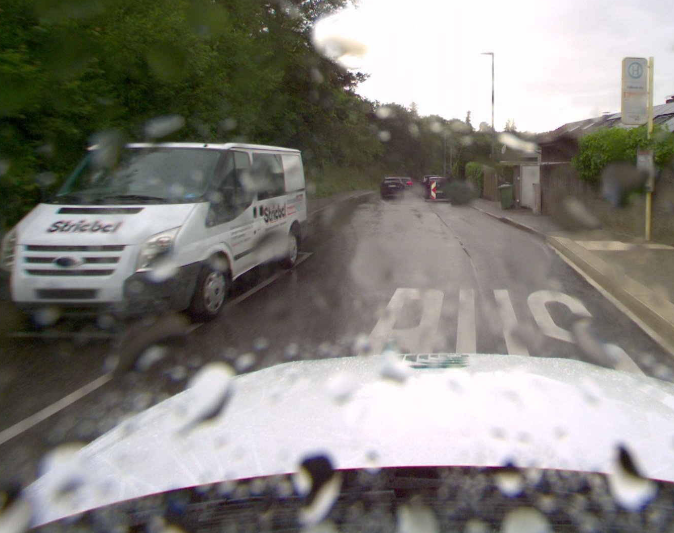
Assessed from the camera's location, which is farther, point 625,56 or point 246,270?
point 625,56

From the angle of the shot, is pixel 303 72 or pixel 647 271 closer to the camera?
pixel 647 271

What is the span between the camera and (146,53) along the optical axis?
9.59 m

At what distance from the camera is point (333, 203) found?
86.1ft

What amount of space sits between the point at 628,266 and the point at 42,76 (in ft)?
29.0

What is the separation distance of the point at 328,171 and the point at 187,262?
34.7 metres

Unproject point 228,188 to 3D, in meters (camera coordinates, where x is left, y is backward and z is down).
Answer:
(1.14, -5.56, -0.86)

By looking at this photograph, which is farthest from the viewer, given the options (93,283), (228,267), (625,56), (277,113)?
(277,113)

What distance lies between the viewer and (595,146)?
35.4 feet

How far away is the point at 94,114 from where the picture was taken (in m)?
8.45

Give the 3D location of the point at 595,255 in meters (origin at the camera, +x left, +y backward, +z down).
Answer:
(-4.18, -7.45, -0.14)

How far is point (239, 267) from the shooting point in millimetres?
6270

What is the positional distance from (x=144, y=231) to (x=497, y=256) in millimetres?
6065

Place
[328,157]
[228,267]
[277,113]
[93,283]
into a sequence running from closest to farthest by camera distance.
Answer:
[93,283] < [228,267] < [277,113] < [328,157]

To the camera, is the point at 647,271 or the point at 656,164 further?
the point at 656,164

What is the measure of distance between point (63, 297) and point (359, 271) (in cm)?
404

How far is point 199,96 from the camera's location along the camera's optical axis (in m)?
10.5

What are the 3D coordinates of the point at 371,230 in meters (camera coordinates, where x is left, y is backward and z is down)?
(-1.01, -13.64, -1.01)

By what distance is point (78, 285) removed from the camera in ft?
16.3

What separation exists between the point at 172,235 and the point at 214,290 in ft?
2.63

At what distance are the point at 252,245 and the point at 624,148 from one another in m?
8.17

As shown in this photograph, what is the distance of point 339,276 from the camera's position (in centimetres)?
774

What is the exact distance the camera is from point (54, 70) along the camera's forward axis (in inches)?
286
